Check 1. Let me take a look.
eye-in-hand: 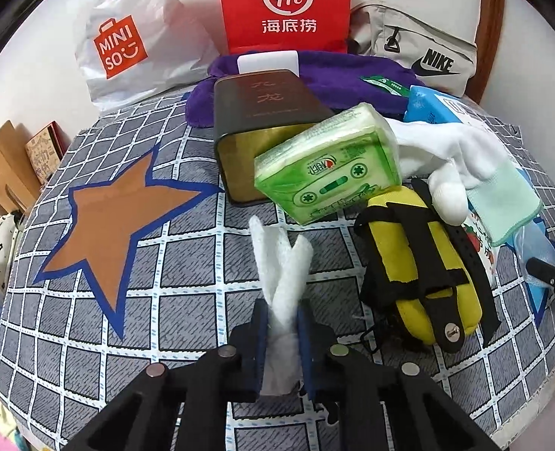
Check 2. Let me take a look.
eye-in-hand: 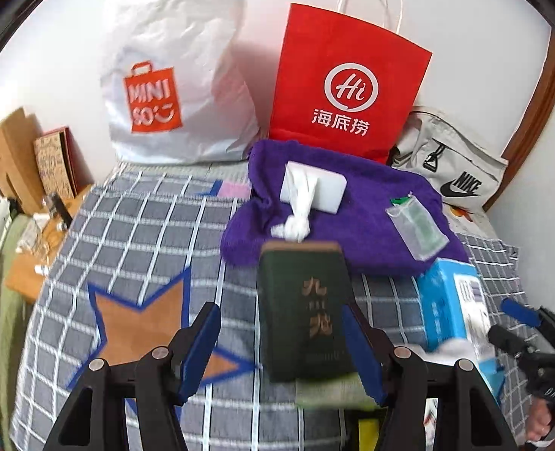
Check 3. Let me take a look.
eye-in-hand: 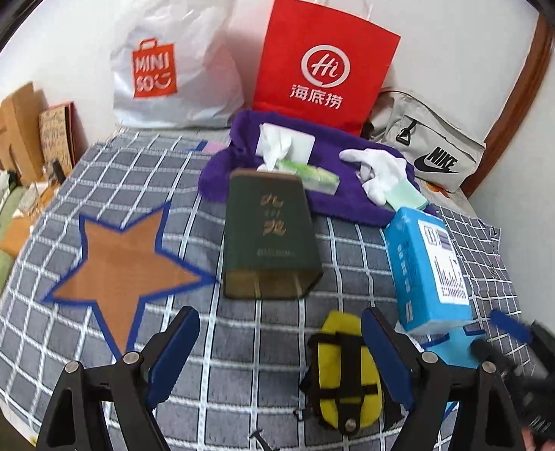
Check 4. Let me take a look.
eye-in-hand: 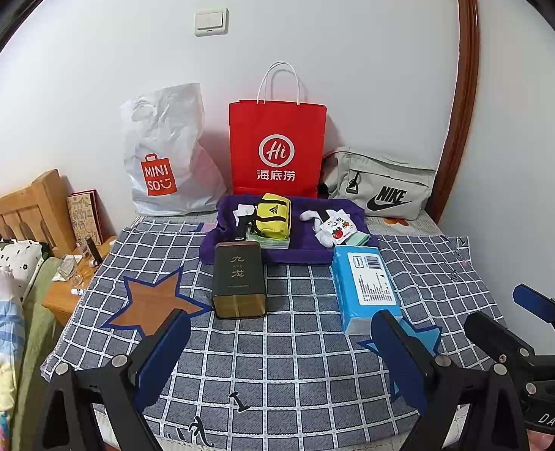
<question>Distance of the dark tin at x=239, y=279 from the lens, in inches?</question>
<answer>13.0 inches</answer>
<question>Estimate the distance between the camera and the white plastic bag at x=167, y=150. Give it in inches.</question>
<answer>17.5 inches</answer>
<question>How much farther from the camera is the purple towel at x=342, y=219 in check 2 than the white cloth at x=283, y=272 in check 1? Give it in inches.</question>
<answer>7.8 inches</answer>
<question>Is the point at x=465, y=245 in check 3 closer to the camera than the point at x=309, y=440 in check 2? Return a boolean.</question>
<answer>false</answer>
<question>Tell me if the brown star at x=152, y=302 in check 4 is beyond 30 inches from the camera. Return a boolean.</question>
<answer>false</answer>
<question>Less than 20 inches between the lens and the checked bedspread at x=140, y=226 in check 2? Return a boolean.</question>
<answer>true</answer>
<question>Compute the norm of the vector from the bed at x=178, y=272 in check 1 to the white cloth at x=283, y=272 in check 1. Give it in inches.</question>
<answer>2.6 inches</answer>
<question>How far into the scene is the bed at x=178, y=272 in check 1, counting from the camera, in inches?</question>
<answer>5.4 inches</answer>
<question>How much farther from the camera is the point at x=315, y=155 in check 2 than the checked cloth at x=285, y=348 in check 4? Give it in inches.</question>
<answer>2.8 inches</answer>
